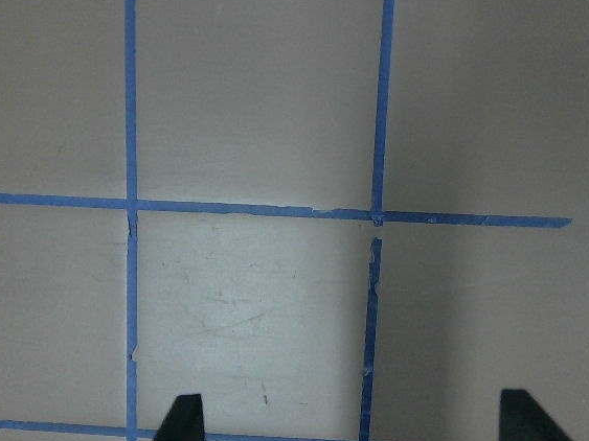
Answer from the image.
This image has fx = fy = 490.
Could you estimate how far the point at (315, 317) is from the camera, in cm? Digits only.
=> 48.5
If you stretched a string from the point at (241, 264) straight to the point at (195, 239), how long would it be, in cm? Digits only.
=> 5.2
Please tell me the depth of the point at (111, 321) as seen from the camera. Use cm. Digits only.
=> 49.9
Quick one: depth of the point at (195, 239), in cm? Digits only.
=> 48.5
